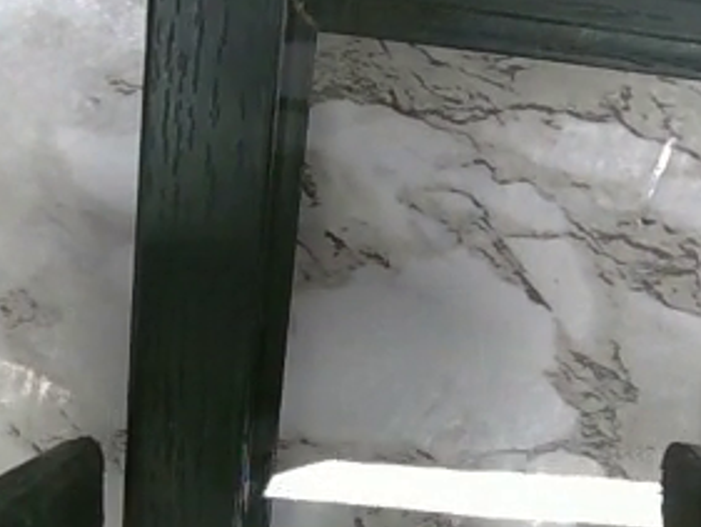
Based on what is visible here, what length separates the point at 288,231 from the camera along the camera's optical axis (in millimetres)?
171

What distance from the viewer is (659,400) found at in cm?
18.4

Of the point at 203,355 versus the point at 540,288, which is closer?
the point at 203,355

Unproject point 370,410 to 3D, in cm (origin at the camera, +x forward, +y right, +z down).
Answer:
(18.1, 0.4, 2.8)

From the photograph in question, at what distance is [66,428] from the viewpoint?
178 millimetres

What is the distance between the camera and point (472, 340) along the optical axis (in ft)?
0.59

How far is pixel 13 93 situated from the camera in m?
0.17

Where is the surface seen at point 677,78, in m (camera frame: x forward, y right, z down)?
(0.170, 0.057, -0.032)

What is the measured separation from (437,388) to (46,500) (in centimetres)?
7.7

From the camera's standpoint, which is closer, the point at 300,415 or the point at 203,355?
the point at 203,355

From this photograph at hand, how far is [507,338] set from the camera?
0.18 metres

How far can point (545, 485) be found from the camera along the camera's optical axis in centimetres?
18.7

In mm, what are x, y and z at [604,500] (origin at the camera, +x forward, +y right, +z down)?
(188, 51, 47)

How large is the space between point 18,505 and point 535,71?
10.7 centimetres

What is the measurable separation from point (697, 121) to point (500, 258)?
43 millimetres

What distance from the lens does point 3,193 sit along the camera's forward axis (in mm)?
168

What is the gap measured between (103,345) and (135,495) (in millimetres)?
28

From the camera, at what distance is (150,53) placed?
5.61 inches

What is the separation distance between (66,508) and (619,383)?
0.10m

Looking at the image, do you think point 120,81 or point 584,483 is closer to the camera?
point 120,81

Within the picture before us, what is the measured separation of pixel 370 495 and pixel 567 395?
42 mm
